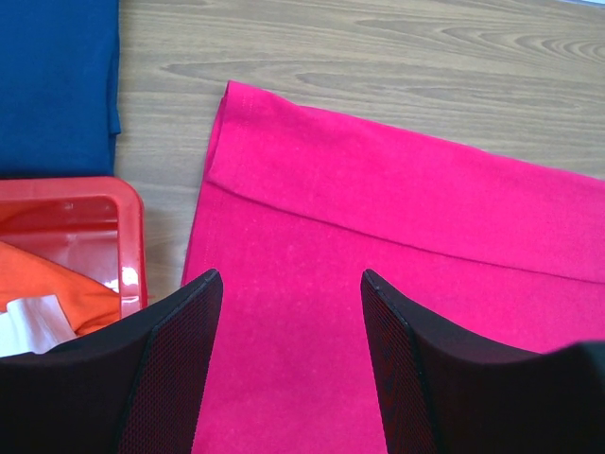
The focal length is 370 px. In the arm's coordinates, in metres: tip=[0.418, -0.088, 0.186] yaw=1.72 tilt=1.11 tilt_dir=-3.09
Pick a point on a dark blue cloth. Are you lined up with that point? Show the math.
Dark blue cloth: pixel (60, 44)
Where the gripper would land if lowered vertically: (257, 297)
Error right in the image ≈ -0.162 m
Error up in the image ≈ 0.190 m
Image right, in the arm's axes = (cos(yaw), sin(yaw)) = (cos(1.72), sin(1.72)) = (-0.149, 0.989)
Image up, in the arm's axes = (-sin(yaw), cos(yaw)) = (-0.989, -0.149)
Move = error right × image right + error up × image up = -0.162 × (-0.149, 0.989) + 0.190 × (-0.989, -0.149) = (-0.164, -0.189) m
Target = tip + move = (0.418, -0.088) + (-0.164, -0.189) = (0.254, -0.277) m
Distance to move = √((-0.164)² + (-0.189)²) = 0.250 m
Lined up (within 0.02 m)? 0.250 ≥ 0.02, so no
